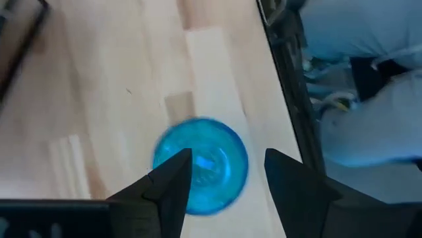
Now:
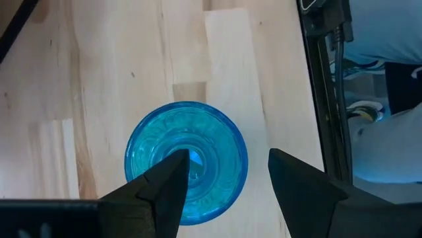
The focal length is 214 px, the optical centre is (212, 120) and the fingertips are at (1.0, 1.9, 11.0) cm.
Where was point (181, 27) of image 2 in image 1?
[166, 47]
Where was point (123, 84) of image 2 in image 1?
[121, 101]
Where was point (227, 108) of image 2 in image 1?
[214, 113]
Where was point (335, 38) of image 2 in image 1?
[294, 46]
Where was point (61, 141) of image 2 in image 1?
[70, 155]
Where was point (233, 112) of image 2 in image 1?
[219, 114]
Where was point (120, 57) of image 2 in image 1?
[116, 77]
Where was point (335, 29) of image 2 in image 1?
[293, 38]
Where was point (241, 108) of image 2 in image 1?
[224, 111]
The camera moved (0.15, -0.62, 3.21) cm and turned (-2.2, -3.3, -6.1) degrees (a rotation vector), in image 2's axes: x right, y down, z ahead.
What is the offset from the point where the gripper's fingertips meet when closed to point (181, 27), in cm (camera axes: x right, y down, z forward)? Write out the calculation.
Same point in image 1: (166, 47)
Lens distortion: small
Corrected for the turn = (166, 47) rotated by (2.2, 3.3, 6.1) degrees = (187, 35)
Shift in y = 35 - 27 = 8 px, too small to triangulate
Estimated depth ≈ 19.2 cm
Right of the camera = (x - centre x) · depth / focal length = (181 - 212) · 19.2 / 214 = -2.8 cm
Down from the camera = (y - centre y) · depth / focal length = (27 - 120) · 19.2 / 214 = -8.3 cm
Offset = (right, down, depth) - fingertips = (-2.8, -8.3, 19.2) - (1.0, 1.9, 11.0) = (-3.8, -10.2, 8.2) cm
Between the fingers? no
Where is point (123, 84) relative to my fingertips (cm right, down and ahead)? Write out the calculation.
Same point in image 1: (121, 101)
Lens distortion: small
Corrected for the turn = (121, 101) rotated by (2.2, 3.3, 6.1) degrees = (138, 84)
Shift in x = 138 - 123 = 15 px
Pixels from centre = 138 - 212 = -74 px
Depth = (focal length · move right - pixels from centre · move ahead) / shift = (214 · 0.15 - (-74) · 3.21) / 15 = (32.1 - (-237.54)) / 15 = 269.64 / 15 = 18.0 cm
Right of the camera = (x - centre x) · depth / focal length = (123 - 212) · 18.0 / 214 = -7.5 cm
Down from the camera = (y - centre y) · depth / focal length = (84 - 120) · 18.0 / 214 = -3.0 cm
Offset = (right, down, depth) - fingertips = (-7.5, -3.0, 18.0) - (1.0, 1.9, 11.0) = (-8.5, -4.9, 7.0) cm
Between the fingers? no
